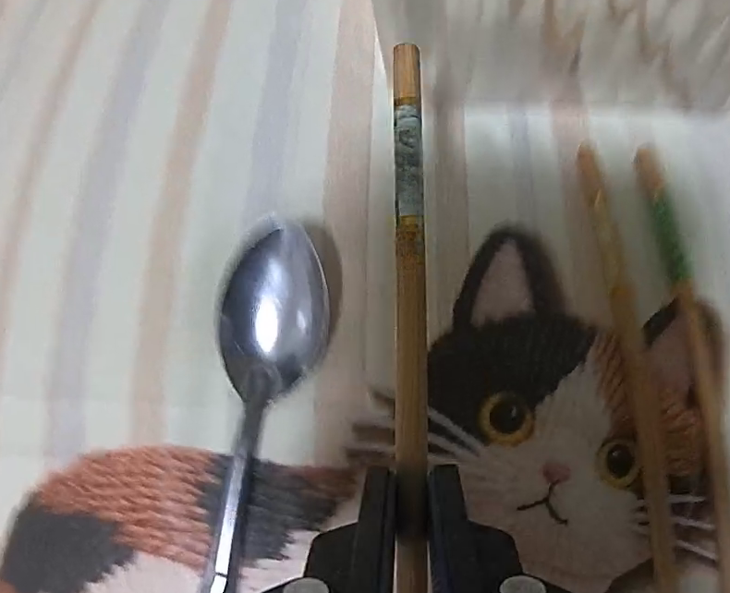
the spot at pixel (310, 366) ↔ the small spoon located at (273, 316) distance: 20 mm
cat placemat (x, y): (531, 408)
